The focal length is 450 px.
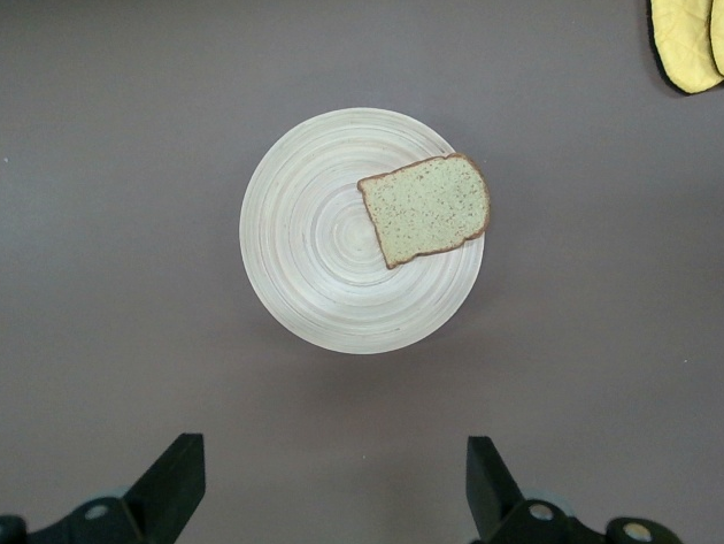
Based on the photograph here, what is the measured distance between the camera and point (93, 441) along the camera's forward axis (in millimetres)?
626

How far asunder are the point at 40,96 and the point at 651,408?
0.894 m

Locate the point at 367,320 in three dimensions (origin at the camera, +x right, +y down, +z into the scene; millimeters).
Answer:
(7, 63, 579)

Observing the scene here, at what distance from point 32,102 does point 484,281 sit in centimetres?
61.6

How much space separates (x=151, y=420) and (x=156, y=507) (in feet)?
1.884

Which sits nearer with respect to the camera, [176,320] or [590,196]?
[590,196]

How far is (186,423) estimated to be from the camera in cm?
61.8

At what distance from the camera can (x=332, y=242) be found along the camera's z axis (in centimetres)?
57.6

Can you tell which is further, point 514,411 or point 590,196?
point 514,411

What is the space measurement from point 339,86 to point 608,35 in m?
0.328

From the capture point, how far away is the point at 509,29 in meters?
0.532

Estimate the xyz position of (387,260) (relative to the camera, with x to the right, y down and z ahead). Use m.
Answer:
(0.033, -0.014, 0.560)

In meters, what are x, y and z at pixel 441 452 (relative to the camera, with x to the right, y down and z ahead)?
(0.111, 0.251, 0.614)

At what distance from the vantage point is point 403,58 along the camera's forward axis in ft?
1.777

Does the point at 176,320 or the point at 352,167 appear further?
the point at 176,320

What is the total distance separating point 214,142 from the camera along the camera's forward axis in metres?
0.563

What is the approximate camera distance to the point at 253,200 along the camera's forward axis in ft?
1.807

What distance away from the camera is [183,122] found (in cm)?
55.9

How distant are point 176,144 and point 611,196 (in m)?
0.553

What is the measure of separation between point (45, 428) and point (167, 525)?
25.77 inches

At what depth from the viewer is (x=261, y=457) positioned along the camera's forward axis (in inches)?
24.51
